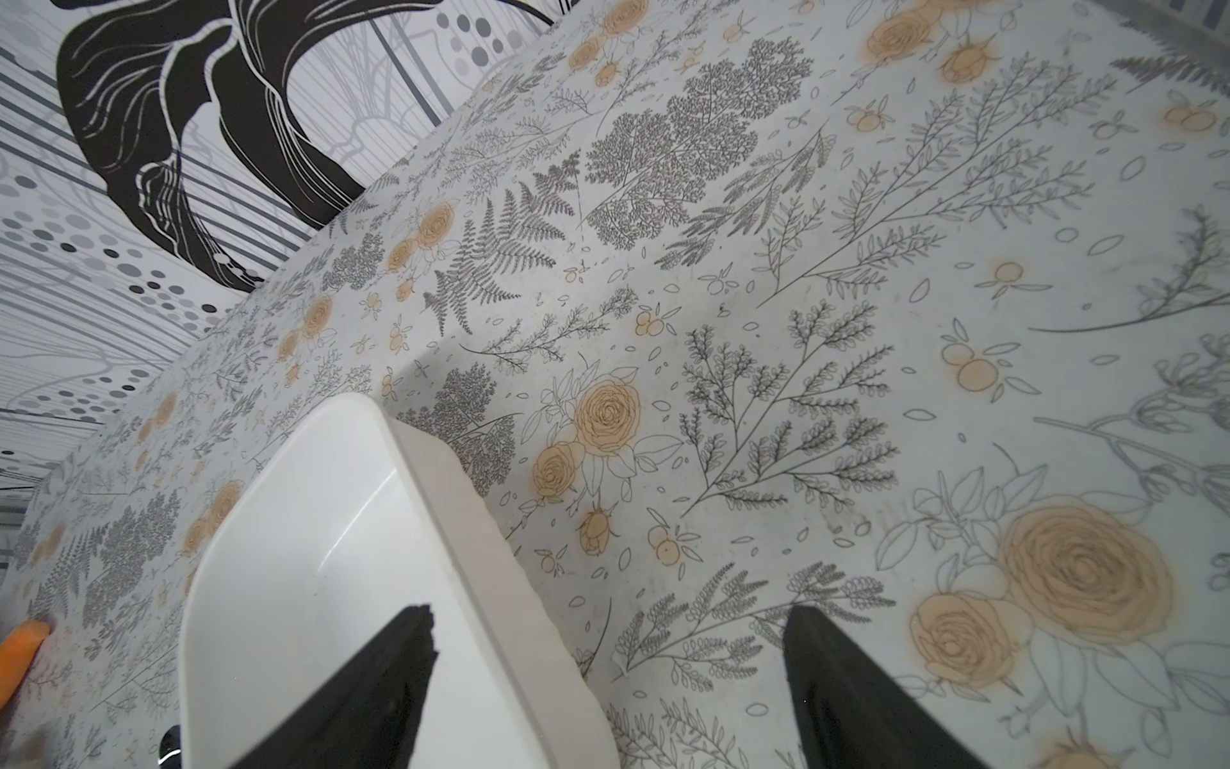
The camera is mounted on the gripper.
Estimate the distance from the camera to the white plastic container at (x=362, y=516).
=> 27.8 centimeters.
